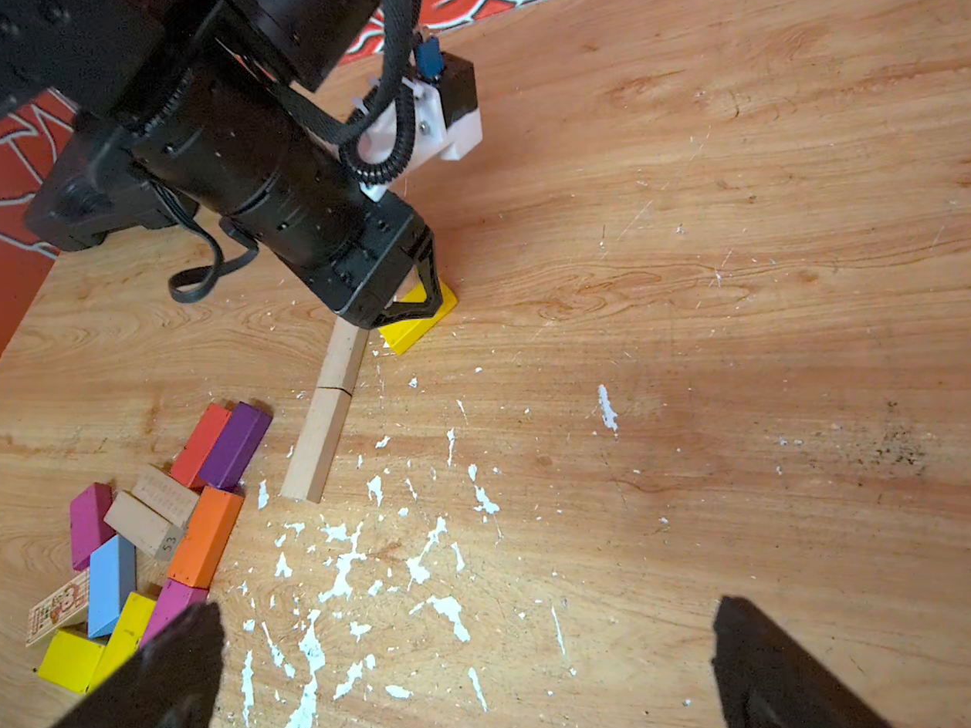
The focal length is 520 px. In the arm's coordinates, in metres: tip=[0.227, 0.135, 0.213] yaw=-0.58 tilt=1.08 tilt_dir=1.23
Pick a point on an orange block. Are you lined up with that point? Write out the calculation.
Orange block: at (200, 551)
Going straight down, the gripper lands at: (642, 667)
Gap right in the image ≈ -0.288 m
Gap up in the image ≈ 0.065 m
Image right, in the arm's axes = (cos(yaw), sin(yaw)) = (cos(-0.58), sin(-0.58)) = (0.836, -0.548)
Image up, in the arm's axes = (-sin(yaw), cos(yaw)) = (0.548, 0.836)
Move = gap right × image right + gap up × image up = -0.288 × (0.836, -0.548) + 0.065 × (0.548, 0.836) = (-0.205, 0.212) m
Goal = tip + move = (0.227, 0.135) + (-0.205, 0.212) = (0.022, 0.347) m
Distance to move = √((-0.205)² + 0.212²) = 0.295 m
Lined up (within 0.02 m)? 0.295 ≥ 0.02, so no
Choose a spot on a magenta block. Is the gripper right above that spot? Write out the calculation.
Magenta block: at (92, 532)
Going straight down, the gripper lands at: (642, 667)
Gap right in the image ≈ -0.407 m
Gap up in the image ≈ 0.086 m
Image right, in the arm's axes = (cos(yaw), sin(yaw)) = (cos(-0.58), sin(-0.58)) = (0.836, -0.548)
Image up, in the arm's axes = (-sin(yaw), cos(yaw)) = (0.548, 0.836)
Move = gap right × image right + gap up × image up = -0.407 × (0.836, -0.548) + 0.086 × (0.548, 0.836) = (-0.293, 0.295) m
Goal = tip + move = (0.227, 0.135) + (-0.293, 0.295) = (-0.066, 0.430) m
Distance to move = √((-0.293)² + 0.295²) = 0.416 m
Lined up (within 0.02 m)? 0.416 ≥ 0.02, so no
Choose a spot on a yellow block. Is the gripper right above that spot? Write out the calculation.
Yellow block: at (138, 609)
Going straight down, the gripper lands at: (642, 667)
Gap right in the image ≈ -0.333 m
Gap up in the image ≈ 0.033 m
Image right, in the arm's axes = (cos(yaw), sin(yaw)) = (cos(-0.58), sin(-0.58)) = (0.836, -0.548)
Image up, in the arm's axes = (-sin(yaw), cos(yaw)) = (0.548, 0.836)
Move = gap right × image right + gap up × image up = -0.333 × (0.836, -0.548) + 0.033 × (0.548, 0.836) = (-0.260, 0.210) m
Goal = tip + move = (0.227, 0.135) + (-0.260, 0.210) = (-0.033, 0.345) m
Distance to move = √((-0.260)² + 0.210²) = 0.334 m
Lined up (within 0.02 m)? 0.334 ≥ 0.02, so no
